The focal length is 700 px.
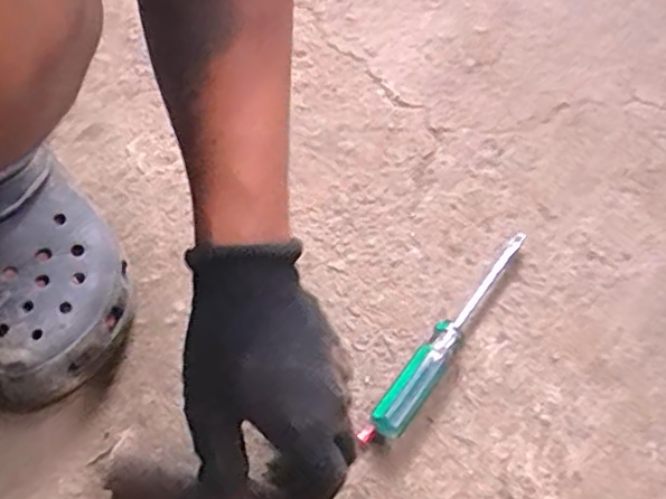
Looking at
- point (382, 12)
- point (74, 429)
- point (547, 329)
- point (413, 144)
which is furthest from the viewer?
point (382, 12)

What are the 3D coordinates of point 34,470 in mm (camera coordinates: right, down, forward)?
(-192, 142, 446)

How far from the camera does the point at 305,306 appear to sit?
1.247 feet

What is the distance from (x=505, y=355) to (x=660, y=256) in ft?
0.50

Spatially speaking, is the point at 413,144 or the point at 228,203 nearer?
the point at 228,203

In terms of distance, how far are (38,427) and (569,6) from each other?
0.57 metres

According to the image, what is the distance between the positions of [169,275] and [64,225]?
0.08 meters

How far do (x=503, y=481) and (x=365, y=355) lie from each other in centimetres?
12.2

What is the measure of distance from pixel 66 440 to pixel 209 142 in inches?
9.44

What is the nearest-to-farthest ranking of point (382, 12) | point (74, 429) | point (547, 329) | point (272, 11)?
point (272, 11) < point (74, 429) < point (547, 329) < point (382, 12)

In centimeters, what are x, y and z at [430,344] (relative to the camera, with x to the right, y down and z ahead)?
(6.6, 6.5, 47.7)

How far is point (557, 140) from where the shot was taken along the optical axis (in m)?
0.59

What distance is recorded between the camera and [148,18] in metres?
0.35

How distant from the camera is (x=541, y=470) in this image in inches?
18.14

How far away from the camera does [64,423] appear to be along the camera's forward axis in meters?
0.46

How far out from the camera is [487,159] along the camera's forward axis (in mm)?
575

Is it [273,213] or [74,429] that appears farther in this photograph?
[74,429]

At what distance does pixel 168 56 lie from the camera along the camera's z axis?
1.150ft

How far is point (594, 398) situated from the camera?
1.586ft

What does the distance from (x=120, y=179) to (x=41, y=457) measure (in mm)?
215

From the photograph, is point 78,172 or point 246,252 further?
point 78,172

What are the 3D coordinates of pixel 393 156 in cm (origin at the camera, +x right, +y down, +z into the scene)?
(4.9, -7.6, 56.8)

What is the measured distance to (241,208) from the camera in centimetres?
34.8
